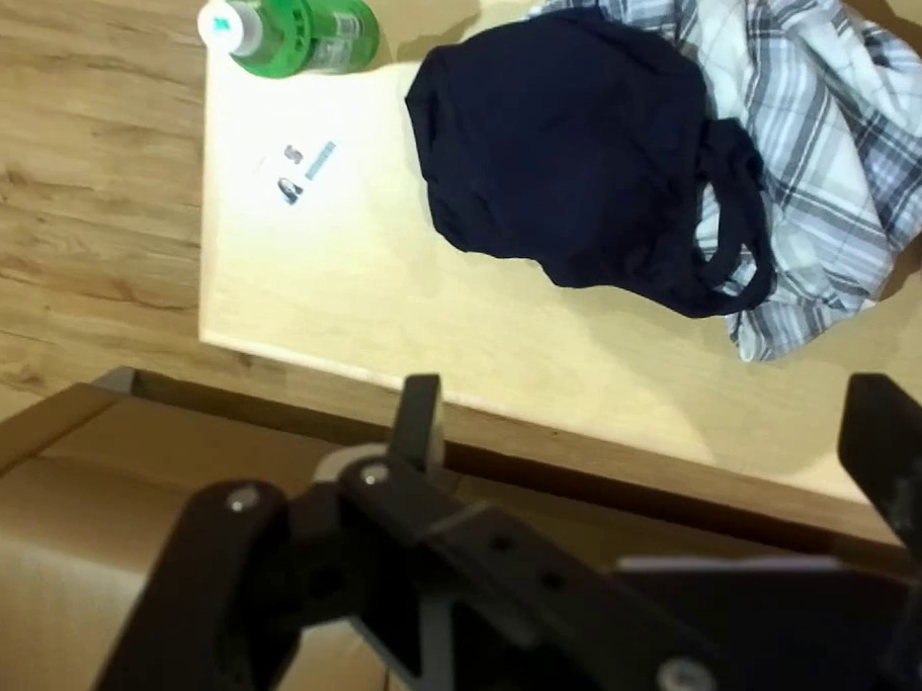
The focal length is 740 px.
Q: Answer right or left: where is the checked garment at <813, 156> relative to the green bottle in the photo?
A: right
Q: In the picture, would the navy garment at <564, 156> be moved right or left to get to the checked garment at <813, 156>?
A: right
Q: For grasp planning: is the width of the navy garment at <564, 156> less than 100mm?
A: no
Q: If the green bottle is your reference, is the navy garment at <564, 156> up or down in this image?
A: down
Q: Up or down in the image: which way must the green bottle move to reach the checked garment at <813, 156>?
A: down
